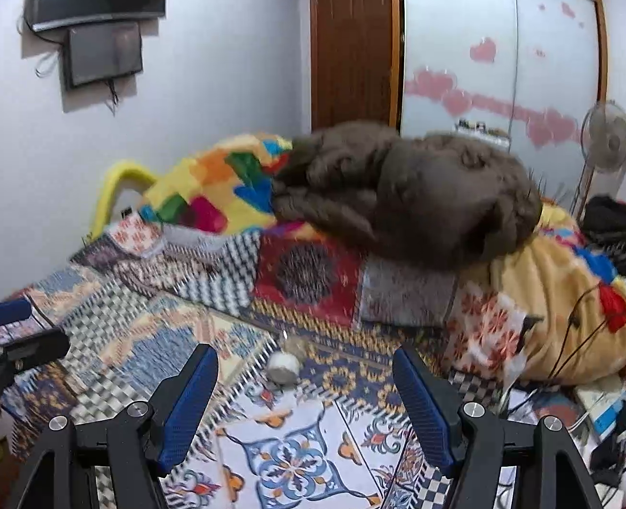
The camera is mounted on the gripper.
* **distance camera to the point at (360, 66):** 227.2 cm
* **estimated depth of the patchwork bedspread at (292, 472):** 24.1 cm
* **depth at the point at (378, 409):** 30.4 cm
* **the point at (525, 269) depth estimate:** 43.7 cm
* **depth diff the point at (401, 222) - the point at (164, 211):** -33.6 cm
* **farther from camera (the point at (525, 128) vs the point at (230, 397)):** the point at (525, 128)
